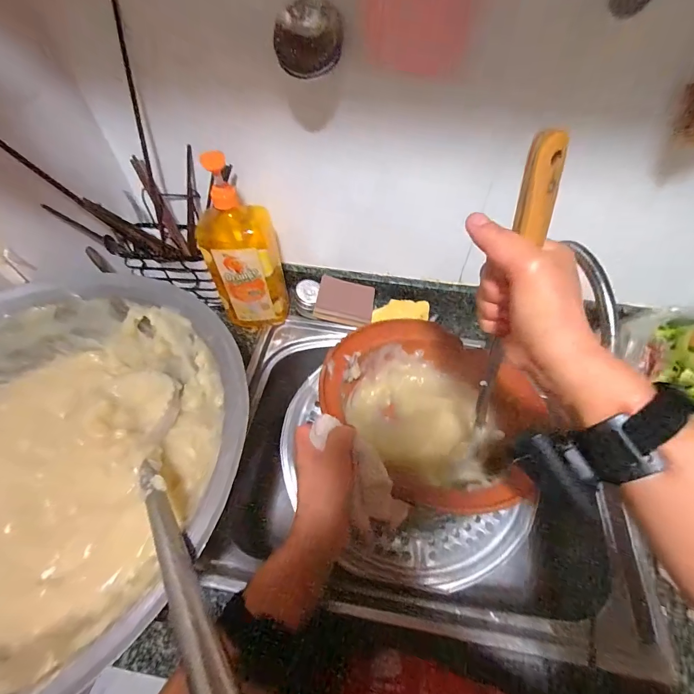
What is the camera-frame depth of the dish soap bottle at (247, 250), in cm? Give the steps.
Edge pixels: (205, 152), (267, 325)
True size parallel to the image plane ≈ 28.5 cm
Apparent size = √((267 - 205)² + (325 - 152)²) = 184 px
Focal length ≈ 360 px
Depth = focal length · true size / apparent size = 360 · 28.5 / 184 = 55.8 cm
